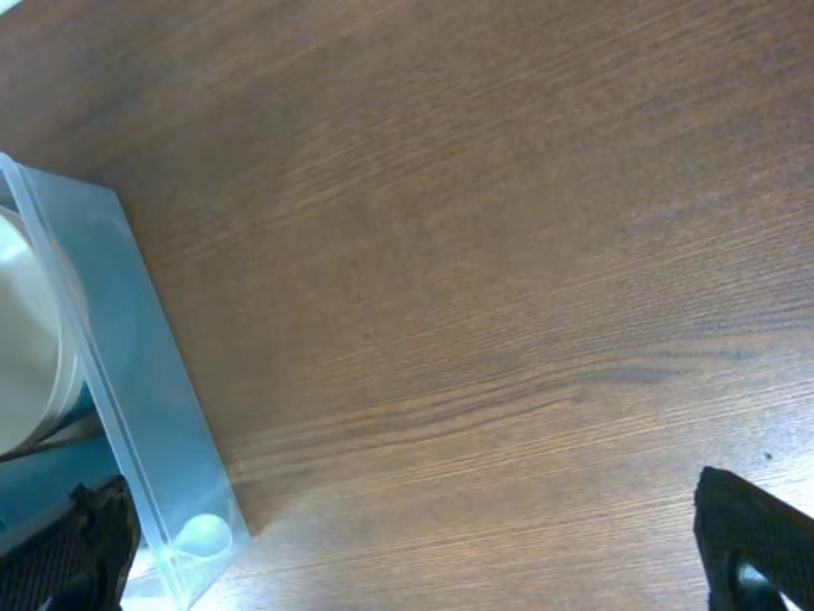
camera image wise should i go up or down to be aiming at the container at pixel (x=195, y=535) Down, as the camera sees it.
How much left-right adjustment before the fingers are lined up with the container at pixel (x=195, y=535)? Measure in metres. About 0.134 m to the left.
if the hand moves 0.12 m straight ahead, does it still fall short of the container at pixel (x=195, y=535) Yes.
